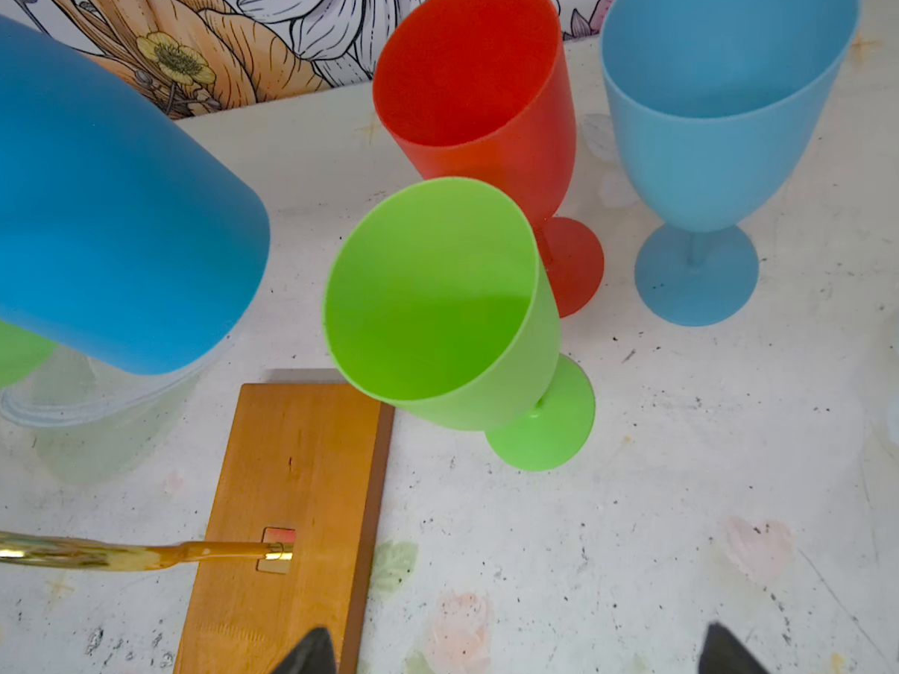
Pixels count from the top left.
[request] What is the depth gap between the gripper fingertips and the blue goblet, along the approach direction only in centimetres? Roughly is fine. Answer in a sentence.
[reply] Projected onto the approach axis, the distance from the fingertips to the blue goblet comes to 19 cm.
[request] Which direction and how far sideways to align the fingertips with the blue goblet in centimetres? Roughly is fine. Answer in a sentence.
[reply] The lateral offset of the blue goblet from the gripper fingertips is 9 cm right.
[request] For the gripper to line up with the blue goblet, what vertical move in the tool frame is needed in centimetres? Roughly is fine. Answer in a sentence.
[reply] To line the gripper up with the blue goblet in its own frame, it must move 11 cm up.
